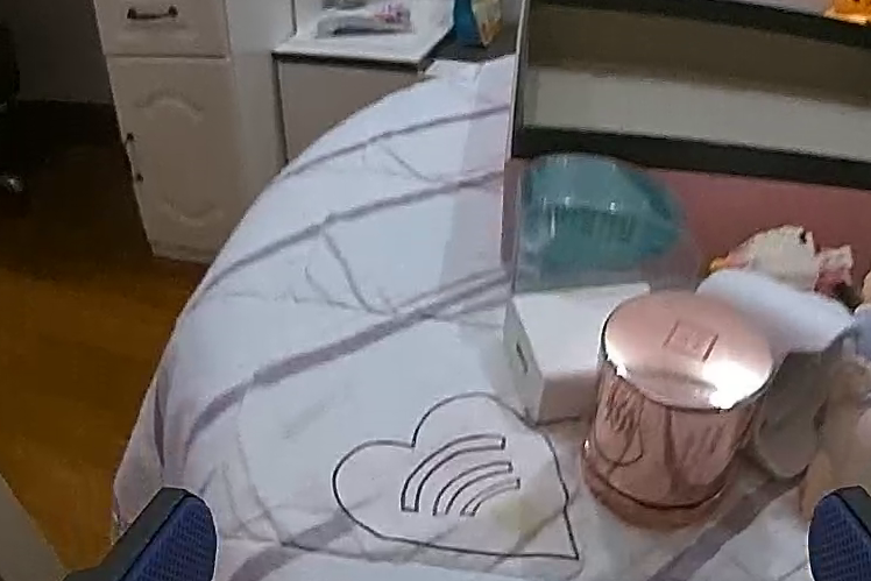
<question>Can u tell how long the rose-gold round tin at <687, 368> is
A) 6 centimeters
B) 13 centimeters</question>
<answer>A) 6 centimeters</answer>
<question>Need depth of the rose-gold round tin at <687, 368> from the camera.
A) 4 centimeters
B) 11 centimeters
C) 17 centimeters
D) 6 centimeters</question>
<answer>C) 17 centimeters</answer>
